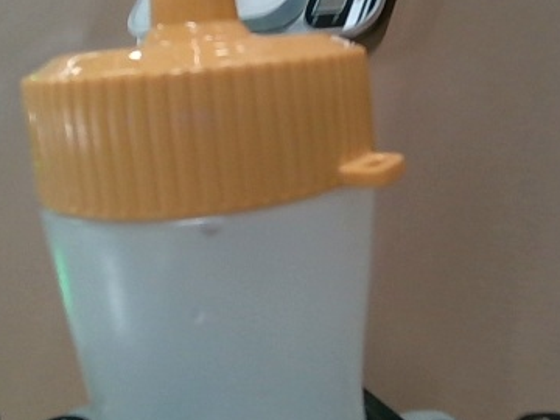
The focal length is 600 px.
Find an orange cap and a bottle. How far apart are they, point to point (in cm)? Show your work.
Orange cap: at (215, 117), depth ≈ 8.1 cm
Bottle: at (207, 167), depth ≈ 8.2 cm
Gap in the image plane ≈ 0.7 cm
Depth gap = 8.2 - 8.1 = 0.1 cm
Total distance = sqrt(gap in the image plane^2 + depth gap^2) = sqrt(0.7^2 + 0.1^2) = 0.7 cm
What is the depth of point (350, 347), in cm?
11.4
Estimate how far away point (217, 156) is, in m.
0.081
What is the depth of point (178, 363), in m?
0.092
